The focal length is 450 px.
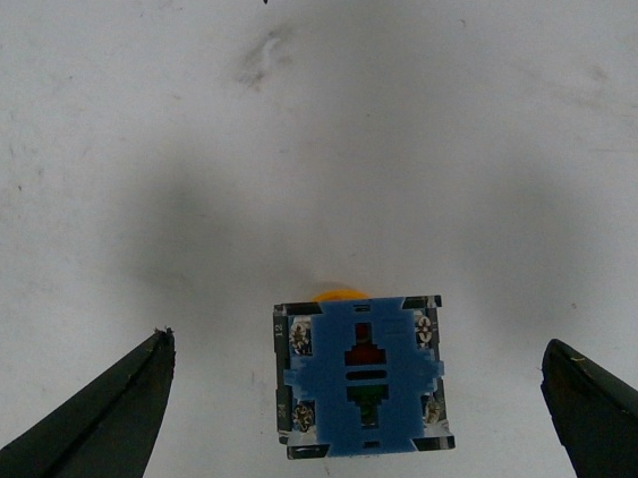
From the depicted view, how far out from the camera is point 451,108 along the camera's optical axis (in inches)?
6.96

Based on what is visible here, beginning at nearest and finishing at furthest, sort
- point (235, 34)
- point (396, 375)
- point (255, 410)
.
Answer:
point (396, 375) → point (255, 410) → point (235, 34)

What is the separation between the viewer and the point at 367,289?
0.165 m

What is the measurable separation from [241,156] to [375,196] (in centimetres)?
5.3

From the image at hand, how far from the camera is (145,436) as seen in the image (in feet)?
0.286

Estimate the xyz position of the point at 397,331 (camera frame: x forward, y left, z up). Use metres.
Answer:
(0.092, -0.016, -0.019)

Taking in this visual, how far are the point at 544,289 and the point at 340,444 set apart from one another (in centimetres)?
11.3

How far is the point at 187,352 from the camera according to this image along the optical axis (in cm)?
16.0

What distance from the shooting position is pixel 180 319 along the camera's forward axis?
0.162 metres

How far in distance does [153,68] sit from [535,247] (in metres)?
0.162

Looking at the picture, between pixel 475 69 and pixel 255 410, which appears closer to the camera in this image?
pixel 255 410

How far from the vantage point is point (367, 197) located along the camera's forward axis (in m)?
0.170

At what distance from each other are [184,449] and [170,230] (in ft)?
0.254

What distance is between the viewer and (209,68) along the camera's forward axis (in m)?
0.177

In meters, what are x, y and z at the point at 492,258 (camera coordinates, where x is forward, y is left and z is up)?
(0.168, -0.064, -0.007)

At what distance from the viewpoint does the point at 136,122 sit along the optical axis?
0.567ft

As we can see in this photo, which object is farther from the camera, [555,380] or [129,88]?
[129,88]
